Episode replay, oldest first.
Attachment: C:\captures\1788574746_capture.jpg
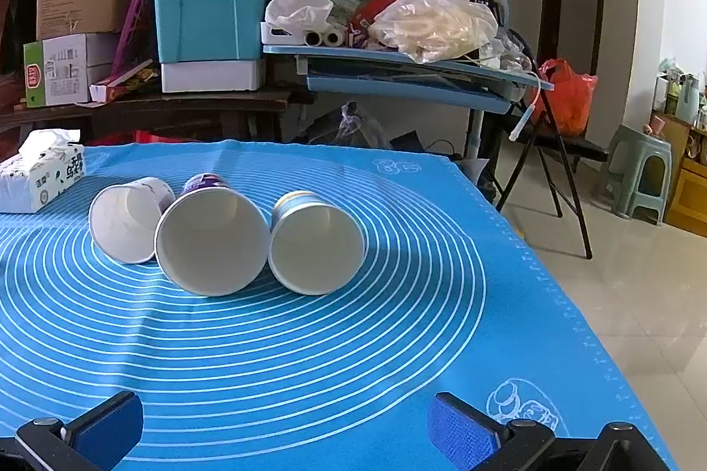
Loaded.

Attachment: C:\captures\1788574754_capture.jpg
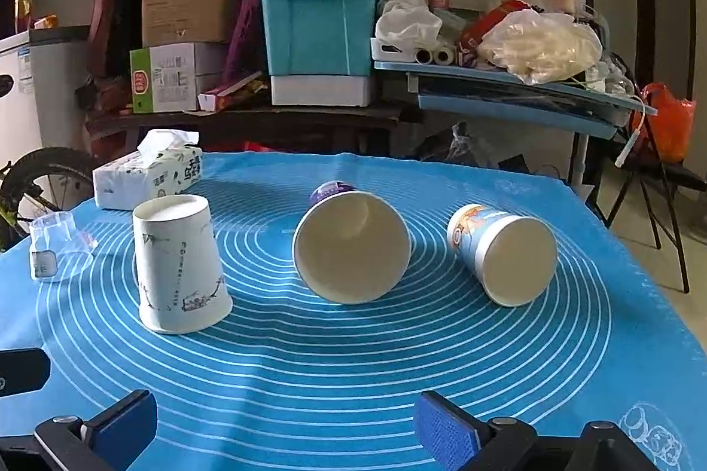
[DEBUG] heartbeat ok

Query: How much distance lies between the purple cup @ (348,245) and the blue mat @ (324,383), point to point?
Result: 99 mm
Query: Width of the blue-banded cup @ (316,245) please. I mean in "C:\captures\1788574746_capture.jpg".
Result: 71 mm
